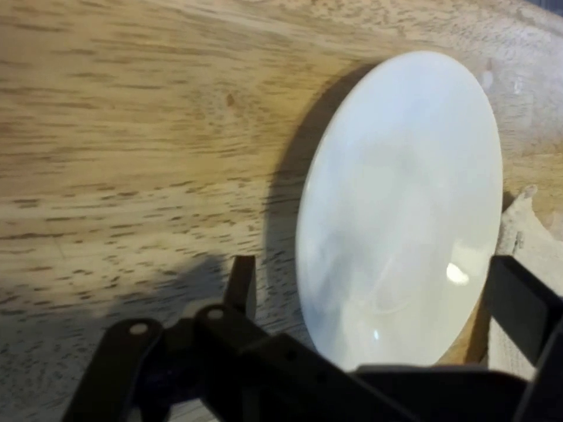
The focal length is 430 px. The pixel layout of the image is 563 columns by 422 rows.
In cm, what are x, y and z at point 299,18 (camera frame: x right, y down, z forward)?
(0.7, -7.7, 17.3)

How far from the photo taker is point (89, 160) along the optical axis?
13.1cm

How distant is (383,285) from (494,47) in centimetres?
17.0

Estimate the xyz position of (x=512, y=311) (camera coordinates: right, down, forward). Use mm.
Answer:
(76, 33, 139)

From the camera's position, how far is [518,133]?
308 millimetres

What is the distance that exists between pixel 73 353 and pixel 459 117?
212 mm

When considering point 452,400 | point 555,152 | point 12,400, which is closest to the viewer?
point 452,400

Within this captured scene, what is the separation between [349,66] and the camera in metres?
0.194

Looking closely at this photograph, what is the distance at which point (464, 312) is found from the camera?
27.0 cm

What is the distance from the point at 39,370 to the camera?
13.0 centimetres

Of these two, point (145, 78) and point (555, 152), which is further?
point (555, 152)

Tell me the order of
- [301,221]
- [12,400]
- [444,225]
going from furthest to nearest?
1. [444,225]
2. [301,221]
3. [12,400]

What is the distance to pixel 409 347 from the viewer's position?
24.0cm

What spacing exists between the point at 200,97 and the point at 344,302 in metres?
0.116

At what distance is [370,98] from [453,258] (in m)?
0.127

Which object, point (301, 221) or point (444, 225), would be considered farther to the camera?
point (444, 225)

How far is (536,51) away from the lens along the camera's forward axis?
308mm

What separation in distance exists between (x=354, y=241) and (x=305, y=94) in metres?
0.074

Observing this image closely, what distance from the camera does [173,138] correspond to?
0.147m

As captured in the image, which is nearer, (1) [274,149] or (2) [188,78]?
(2) [188,78]

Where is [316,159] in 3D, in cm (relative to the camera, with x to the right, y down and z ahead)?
(1.4, -2.0, 16.7)

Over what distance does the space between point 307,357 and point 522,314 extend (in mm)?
83

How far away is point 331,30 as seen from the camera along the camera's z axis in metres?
0.184
